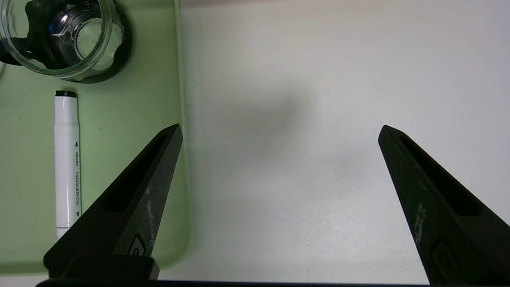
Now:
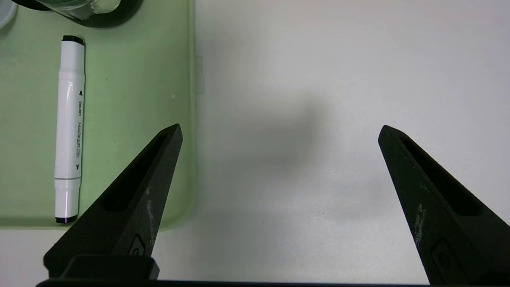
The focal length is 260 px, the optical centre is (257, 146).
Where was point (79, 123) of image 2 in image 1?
[77, 173]
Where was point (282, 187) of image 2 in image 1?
[272, 223]
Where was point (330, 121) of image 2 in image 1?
[313, 162]
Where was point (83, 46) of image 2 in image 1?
[76, 98]
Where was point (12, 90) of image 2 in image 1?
[6, 141]
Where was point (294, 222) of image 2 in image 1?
[284, 254]
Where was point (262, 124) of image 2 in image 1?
[251, 167]
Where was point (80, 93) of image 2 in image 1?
[76, 144]
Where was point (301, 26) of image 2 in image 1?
[284, 74]
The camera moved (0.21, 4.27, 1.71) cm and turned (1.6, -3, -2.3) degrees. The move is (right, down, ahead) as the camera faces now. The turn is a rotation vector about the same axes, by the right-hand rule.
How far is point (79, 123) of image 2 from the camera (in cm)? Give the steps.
Match in image 1: (77, 173)
Lens distortion: small
Without the rotation = (77, 173) rotated by (-1.6, 3, 2.3) degrees = (95, 173)
Parallax in y = 173 - 123 = 50 px
Pixels from centre = 173 - 146 = 27 px
Depth = (focal length × move down - pixels from centre × move ahead) / parallax = (260 × 4.27 - 27 × 1.71) / 50 = (1110.2 - 46.17) / 50 = 1064.03 / 50 = 21.3 cm
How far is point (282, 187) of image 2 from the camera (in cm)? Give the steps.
Match in image 1: (272, 223)
Lens distortion: small
Without the rotation = (272, 223) rotated by (-1.6, 3, 2.3) degrees = (283, 232)
Parallax in y = 232 - 187 = 45 px
Pixels from centre = 232 - 146 = 86 px
Depth = (focal length × move down - pixels from centre × move ahead) / parallax = (260 × 4.27 - 86 × 1.71) / 45 = (1110.2 - 147.06) / 45 = 963.14 / 45 = 21.4 cm
